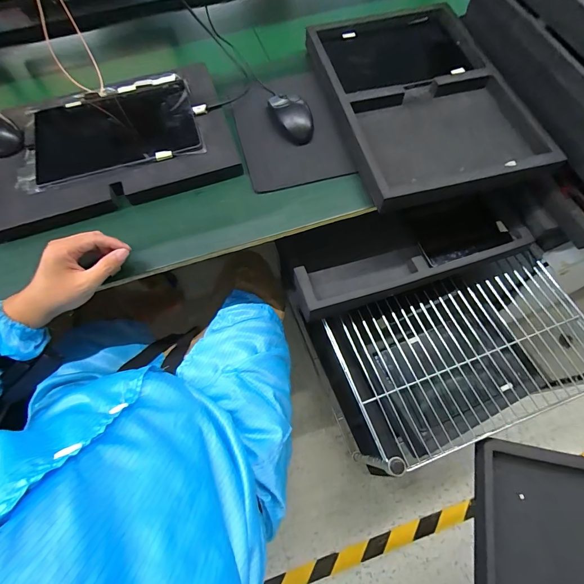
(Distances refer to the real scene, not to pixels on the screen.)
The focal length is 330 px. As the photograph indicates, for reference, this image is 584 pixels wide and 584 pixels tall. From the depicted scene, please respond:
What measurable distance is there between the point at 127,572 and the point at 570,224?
70.4cm

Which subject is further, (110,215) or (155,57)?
(155,57)

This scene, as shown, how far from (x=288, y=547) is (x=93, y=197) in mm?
980

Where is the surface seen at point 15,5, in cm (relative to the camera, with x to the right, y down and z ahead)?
(-55.5, -57.6, 66.0)

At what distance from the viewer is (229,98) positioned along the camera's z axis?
1.854ft

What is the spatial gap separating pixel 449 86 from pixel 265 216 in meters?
0.402

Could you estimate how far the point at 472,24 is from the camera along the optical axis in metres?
0.573

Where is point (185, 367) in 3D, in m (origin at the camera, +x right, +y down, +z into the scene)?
(-0.167, 0.119, 0.517)

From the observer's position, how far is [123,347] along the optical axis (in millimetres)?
580

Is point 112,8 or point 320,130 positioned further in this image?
point 112,8

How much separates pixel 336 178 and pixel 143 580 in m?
0.511

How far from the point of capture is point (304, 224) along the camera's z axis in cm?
49.3

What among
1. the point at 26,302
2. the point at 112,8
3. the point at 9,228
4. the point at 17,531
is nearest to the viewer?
the point at 17,531

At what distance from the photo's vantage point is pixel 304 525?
923mm

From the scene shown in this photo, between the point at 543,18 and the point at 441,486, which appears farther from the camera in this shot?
the point at 441,486

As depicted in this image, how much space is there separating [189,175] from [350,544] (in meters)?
0.998

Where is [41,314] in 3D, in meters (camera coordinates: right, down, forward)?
(-0.301, 0.027, 0.396)

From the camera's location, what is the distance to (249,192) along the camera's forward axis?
1.672 ft

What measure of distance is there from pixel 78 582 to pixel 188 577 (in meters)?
0.078

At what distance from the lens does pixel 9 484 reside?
220 mm

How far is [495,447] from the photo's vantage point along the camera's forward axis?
53.2 centimetres

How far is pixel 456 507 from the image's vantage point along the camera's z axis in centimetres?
91.5

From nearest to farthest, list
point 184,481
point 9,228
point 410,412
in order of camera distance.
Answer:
1. point 184,481
2. point 9,228
3. point 410,412
